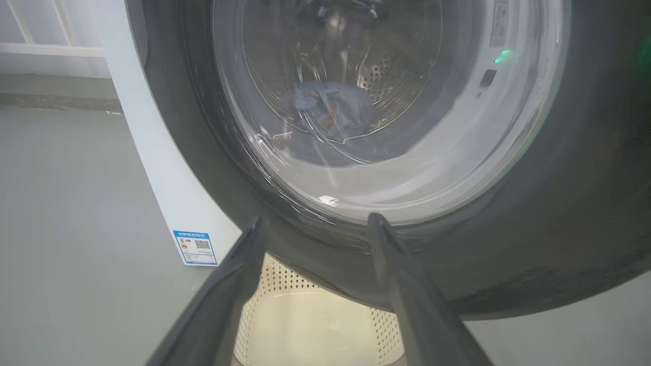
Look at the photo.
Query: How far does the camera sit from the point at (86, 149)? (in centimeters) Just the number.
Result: 75.3
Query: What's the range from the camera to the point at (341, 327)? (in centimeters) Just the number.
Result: 47.2
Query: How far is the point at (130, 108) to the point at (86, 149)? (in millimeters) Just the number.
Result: 675
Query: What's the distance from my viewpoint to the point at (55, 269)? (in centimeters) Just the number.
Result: 47.8
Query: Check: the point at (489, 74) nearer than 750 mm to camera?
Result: Yes.
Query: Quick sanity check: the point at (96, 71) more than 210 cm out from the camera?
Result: No.
